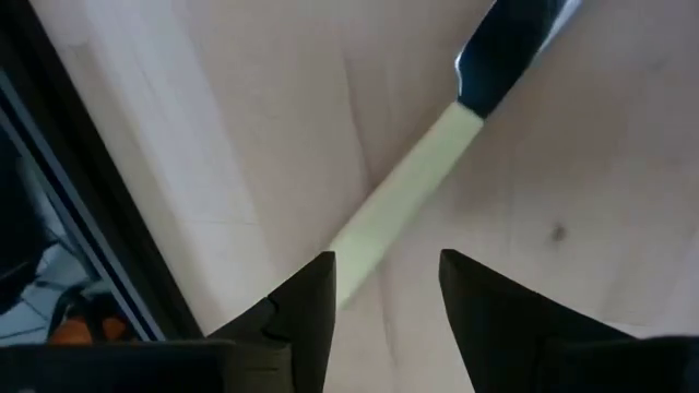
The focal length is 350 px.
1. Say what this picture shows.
It shows a close view of a cream-handled knife on a pale wooden surface, with dark gripper fingers near its handle.
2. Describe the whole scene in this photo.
A knife with a pale cream handle and a shiny metal blade lies diagonally on a light wooden surface. The two dark fingers of a gripper reach in from the bottom edge, on either side of the lower end of the handle. At the left, past a dark edge, there is a darker area with a blurry orange object near the bottom.
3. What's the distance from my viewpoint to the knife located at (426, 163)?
around 0.104 m
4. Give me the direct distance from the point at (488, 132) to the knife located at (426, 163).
around 0.019 m
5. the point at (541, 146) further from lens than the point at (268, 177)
no
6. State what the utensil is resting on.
The knife is lying on a light wooden surface.
